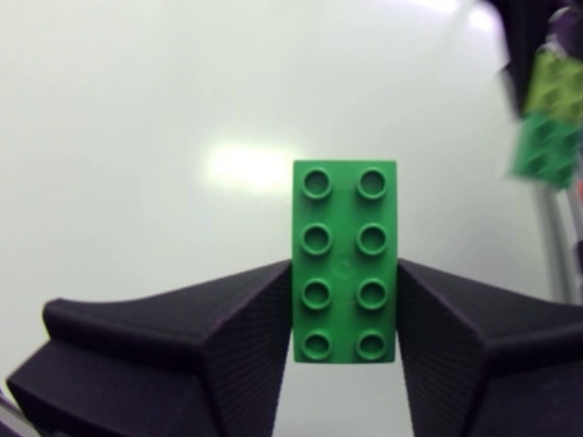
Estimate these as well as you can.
From where the picture was taken, the dark green rectangular plastic brick @ (344, 262) is about 9.8 centimeters away.
The dark green rectangular plastic brick @ (344, 262) measures 3.1 centimeters across.
